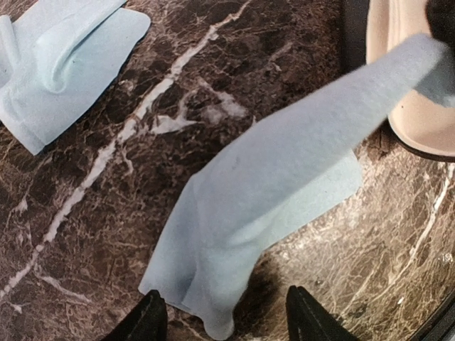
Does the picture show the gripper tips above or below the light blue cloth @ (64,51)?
Below
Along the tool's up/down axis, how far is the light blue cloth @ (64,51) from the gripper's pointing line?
10.4 centimetres up
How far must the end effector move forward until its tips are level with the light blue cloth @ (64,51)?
5.0 centimetres
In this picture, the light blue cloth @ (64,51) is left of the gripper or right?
Left
